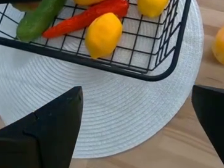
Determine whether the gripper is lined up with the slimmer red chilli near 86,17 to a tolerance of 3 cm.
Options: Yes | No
No
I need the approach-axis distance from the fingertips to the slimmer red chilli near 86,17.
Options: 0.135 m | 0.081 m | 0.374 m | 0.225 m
0.225 m
